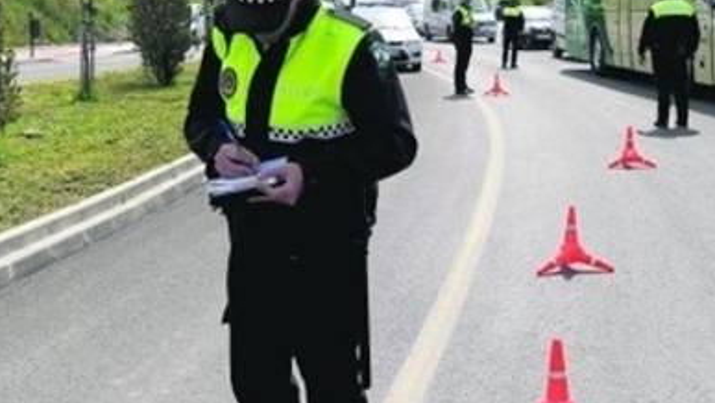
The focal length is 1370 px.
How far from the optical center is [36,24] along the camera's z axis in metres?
50.4

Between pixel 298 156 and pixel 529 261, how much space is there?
543cm

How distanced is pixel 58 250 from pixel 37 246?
219 millimetres

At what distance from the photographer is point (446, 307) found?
7815 mm

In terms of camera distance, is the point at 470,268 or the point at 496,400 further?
the point at 470,268

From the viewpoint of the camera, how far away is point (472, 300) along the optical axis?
802 centimetres

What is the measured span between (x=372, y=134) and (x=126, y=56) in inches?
1683

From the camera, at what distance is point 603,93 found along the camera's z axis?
25287mm

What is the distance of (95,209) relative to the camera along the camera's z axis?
441 inches

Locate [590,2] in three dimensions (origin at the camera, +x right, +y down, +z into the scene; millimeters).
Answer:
(5355, -4565, 31466)

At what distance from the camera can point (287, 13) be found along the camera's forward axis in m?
3.90

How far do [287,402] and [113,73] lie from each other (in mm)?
27699

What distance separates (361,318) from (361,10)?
33.9m

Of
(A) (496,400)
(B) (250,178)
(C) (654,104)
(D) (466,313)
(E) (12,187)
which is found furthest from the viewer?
(C) (654,104)

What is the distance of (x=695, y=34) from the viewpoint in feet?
56.1

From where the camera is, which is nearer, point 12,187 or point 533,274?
point 533,274

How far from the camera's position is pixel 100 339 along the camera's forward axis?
23.6 ft

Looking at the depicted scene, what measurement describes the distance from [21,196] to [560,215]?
452 centimetres

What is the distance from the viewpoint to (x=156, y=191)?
40.9ft

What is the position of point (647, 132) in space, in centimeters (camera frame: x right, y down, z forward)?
(373, -89, 1756)

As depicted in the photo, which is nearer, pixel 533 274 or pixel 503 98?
pixel 533 274

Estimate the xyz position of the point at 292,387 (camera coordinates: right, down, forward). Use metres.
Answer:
(-0.20, 0.58, 4.26)

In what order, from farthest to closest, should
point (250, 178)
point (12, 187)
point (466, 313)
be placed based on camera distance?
point (12, 187), point (466, 313), point (250, 178)
